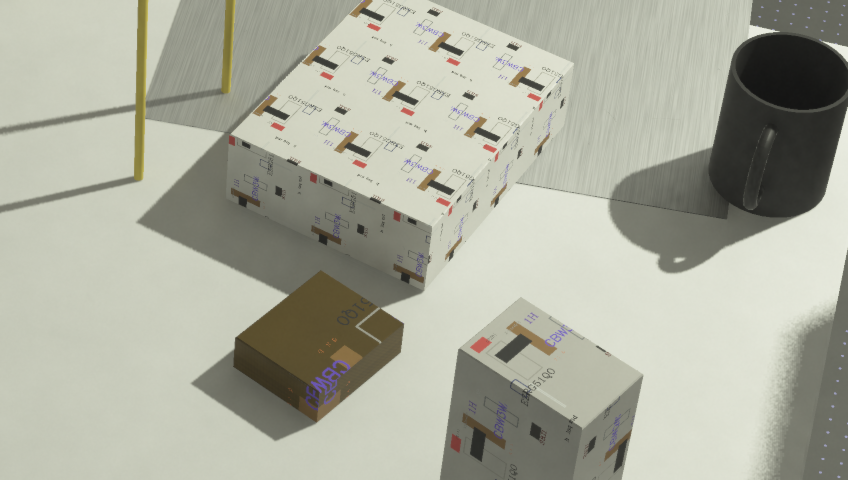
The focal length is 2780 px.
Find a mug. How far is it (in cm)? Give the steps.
Pixel: (772, 139)
Opposite edges: (760, 215), (800, 34)
Span in pixels = sqrt((800 - 760)^2 + (215 - 34)^2) = 185 px
True span: about 13.4 cm
Distance = focal length * true span / span in pixels = 2780 * 13.4 / 185 = 201.4 cm
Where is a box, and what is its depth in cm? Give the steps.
Pixel: (399, 135)
Opposite edges: (286, 77), (513, 184)
Span in pixels = sqrt((513 - 286)^2 + (184 - 77)^2) = 251 px
True span: about 18.0 cm
Distance = focal length * true span / span in pixels = 2780 * 18.0 / 251 = 199.4 cm
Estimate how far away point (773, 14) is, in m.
3.514
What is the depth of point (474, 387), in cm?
169.4
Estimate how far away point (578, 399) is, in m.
1.663
